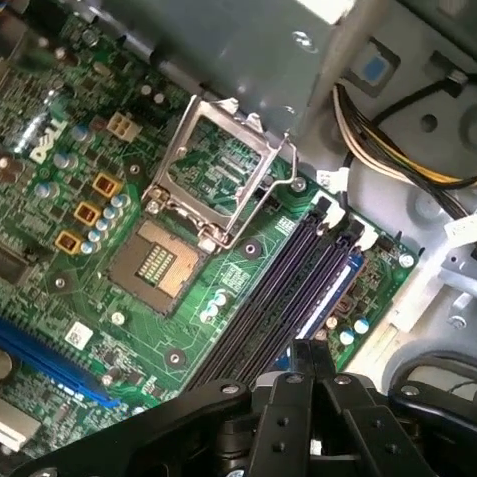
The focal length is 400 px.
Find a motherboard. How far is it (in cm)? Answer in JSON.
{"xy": [148, 255], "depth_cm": 21.4}
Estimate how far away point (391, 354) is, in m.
0.238
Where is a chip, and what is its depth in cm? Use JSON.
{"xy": [2, 262], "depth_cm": 21.1}
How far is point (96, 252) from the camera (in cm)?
21.4
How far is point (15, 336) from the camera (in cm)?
20.8
